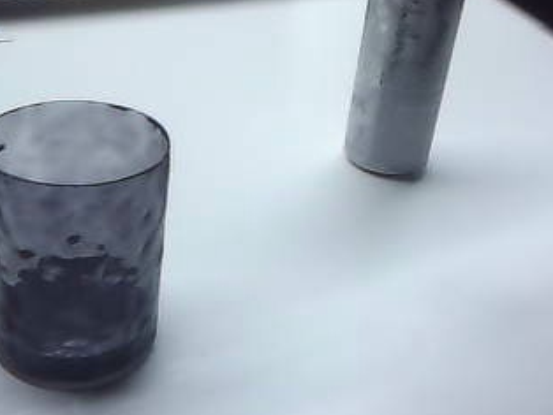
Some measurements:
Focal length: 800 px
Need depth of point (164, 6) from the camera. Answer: That's 78.6 cm.
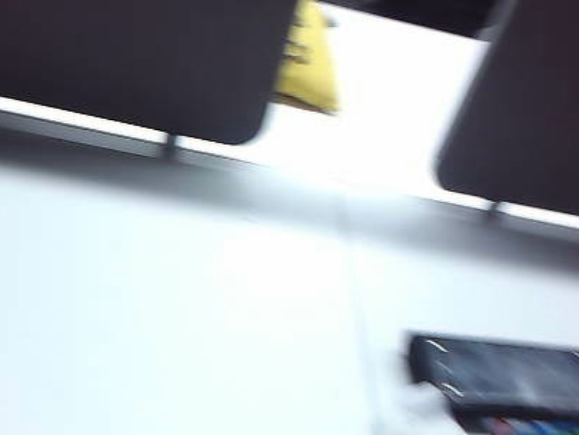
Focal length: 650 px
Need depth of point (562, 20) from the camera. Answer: That's 64.9 cm.
